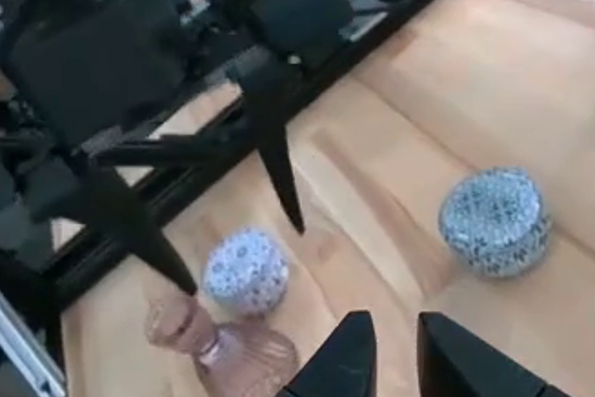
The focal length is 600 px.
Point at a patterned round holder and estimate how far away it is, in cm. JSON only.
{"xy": [494, 221], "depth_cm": 33.6}
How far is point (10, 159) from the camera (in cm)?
23.0
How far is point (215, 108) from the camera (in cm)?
67.4
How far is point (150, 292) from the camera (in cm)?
53.3
